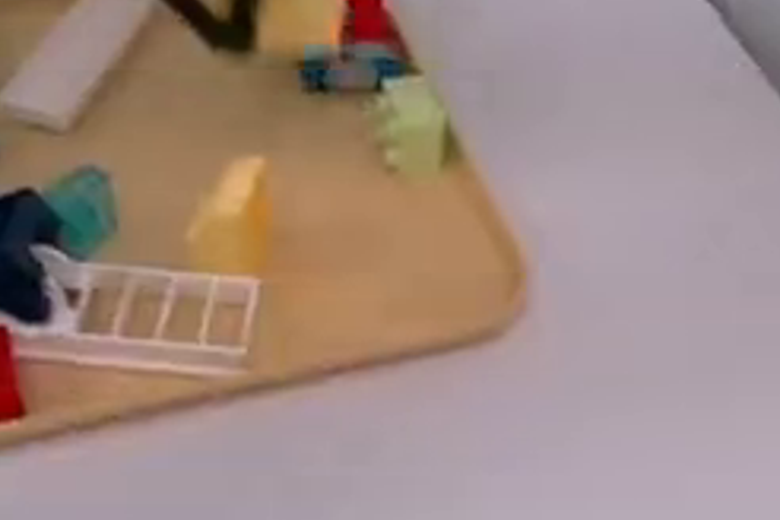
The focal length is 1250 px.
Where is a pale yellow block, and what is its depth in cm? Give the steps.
Pixel: (233, 223)
Opposite edges: (229, 166), (229, 274)
Apparent size = 274 − 166 = 108 px
Real size ≈ 4.4 cm
Depth = focal length × real size / apparent size = 1250 × 4.4 / 108 = 50.9 cm
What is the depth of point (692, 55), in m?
0.644
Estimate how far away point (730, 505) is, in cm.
46.7
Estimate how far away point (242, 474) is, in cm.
45.4
